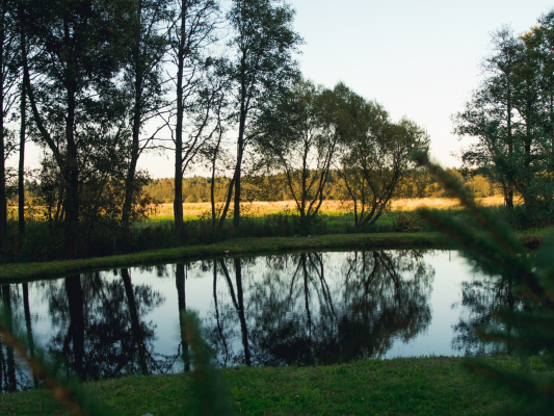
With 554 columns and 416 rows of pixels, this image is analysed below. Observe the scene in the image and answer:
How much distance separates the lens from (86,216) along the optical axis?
55.5 feet

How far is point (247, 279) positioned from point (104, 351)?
24.9 feet

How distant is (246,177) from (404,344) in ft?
58.4

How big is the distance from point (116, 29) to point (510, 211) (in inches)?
688

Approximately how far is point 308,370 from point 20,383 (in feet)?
14.0

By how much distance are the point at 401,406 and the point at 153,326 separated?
613cm

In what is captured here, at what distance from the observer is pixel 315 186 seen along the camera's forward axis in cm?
3106

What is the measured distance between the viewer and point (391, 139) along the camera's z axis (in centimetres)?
3031

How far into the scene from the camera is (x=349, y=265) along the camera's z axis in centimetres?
1773

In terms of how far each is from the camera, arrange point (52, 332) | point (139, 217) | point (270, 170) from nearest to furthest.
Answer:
point (52, 332)
point (139, 217)
point (270, 170)

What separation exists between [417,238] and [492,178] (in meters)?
23.5

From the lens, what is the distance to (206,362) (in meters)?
0.62

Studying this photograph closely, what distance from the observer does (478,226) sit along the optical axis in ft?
2.61

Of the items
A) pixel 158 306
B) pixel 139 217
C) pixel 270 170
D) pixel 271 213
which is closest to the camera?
pixel 158 306

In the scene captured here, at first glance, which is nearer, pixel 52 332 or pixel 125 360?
pixel 125 360

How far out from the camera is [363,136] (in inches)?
1165

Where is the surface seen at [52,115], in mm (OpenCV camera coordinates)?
(-9224, -3778, 16569)

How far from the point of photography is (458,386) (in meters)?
5.24

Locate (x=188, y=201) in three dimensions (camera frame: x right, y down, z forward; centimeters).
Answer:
(-1542, -118, 7119)

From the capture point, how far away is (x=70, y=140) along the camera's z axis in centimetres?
1621

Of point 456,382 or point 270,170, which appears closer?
point 456,382

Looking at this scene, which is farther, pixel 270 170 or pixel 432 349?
pixel 270 170

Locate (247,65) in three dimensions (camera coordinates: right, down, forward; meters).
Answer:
(-1.63, -7.96, 22.91)
